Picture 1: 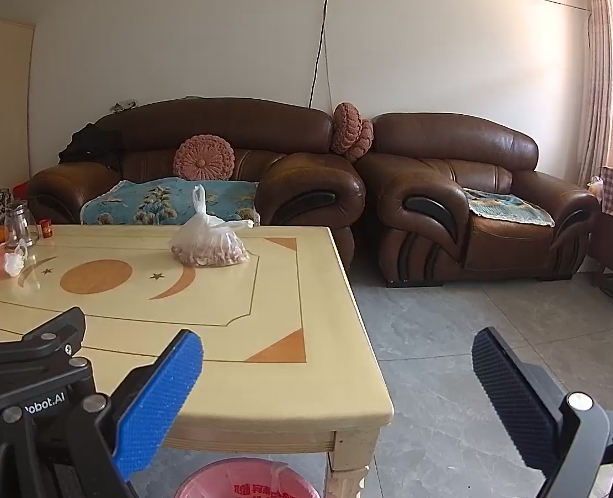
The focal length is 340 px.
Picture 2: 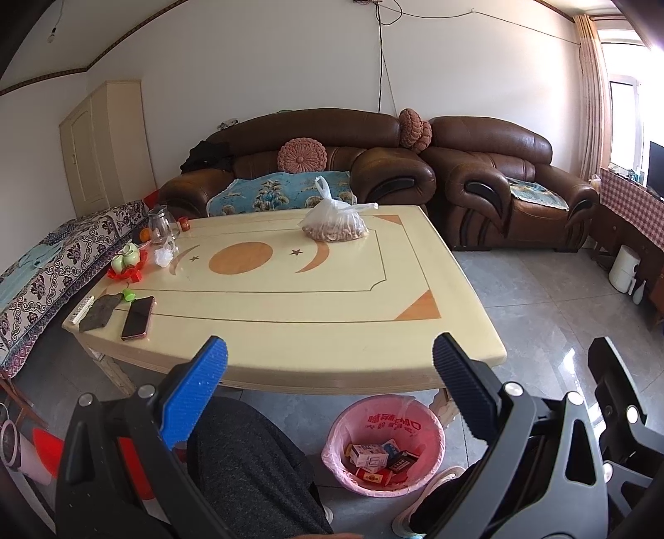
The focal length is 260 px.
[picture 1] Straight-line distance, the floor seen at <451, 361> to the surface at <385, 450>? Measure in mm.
roughly 507 mm
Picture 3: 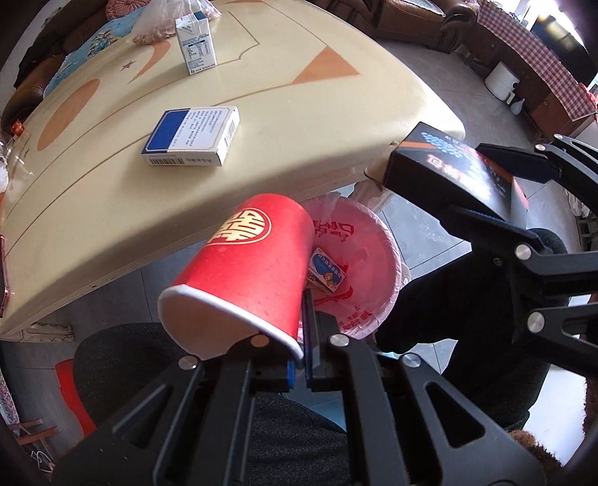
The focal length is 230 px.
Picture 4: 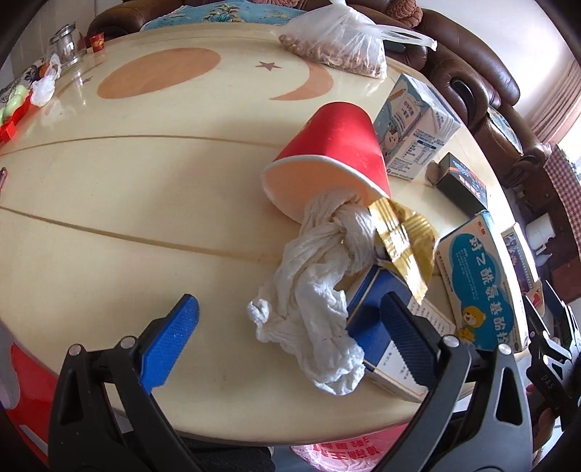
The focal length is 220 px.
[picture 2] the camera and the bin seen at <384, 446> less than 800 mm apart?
yes
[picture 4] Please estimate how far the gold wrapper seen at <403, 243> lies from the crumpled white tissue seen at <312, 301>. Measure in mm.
Approximately 51 mm.
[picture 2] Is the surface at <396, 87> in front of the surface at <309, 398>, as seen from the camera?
no
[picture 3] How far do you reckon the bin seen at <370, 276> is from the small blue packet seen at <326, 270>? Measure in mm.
I'd say 149 mm.
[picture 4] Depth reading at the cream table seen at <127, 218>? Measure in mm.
I'd estimate 128 mm.
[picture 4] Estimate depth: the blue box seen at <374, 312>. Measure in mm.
That's 112 mm.
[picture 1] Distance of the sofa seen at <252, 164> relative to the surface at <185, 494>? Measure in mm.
It comes to 1755 mm.
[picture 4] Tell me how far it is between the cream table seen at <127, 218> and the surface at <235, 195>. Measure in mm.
~83 mm
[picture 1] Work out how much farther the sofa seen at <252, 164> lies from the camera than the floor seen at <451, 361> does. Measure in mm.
Just about 770 mm.
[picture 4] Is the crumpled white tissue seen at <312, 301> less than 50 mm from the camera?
no
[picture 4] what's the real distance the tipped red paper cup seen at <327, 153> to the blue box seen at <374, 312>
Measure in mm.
Around 88 mm.
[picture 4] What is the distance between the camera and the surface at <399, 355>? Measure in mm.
It's about 102 mm away.
